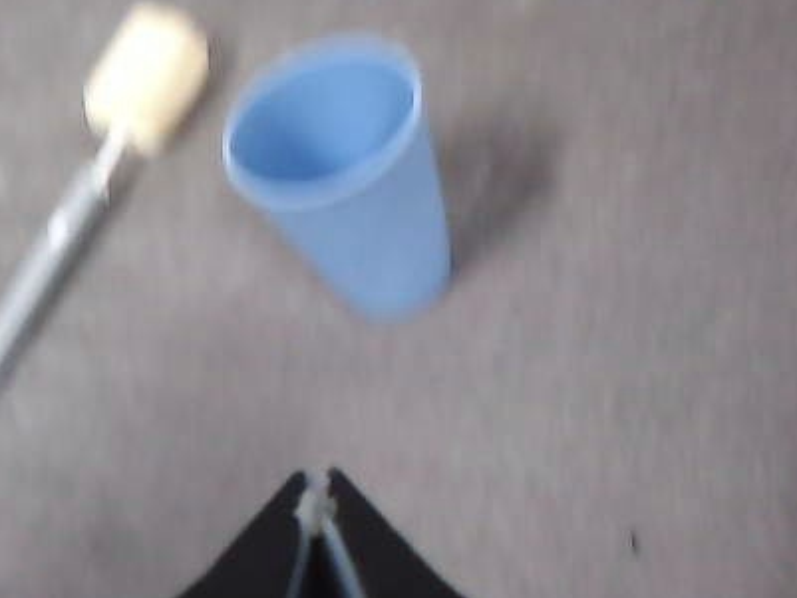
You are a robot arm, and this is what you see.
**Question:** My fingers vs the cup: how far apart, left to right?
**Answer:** About 5 mm right.

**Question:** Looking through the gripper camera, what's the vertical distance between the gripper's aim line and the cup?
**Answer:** 7 mm up in the wrist view.

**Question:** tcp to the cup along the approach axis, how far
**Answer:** I'd say 268 mm.

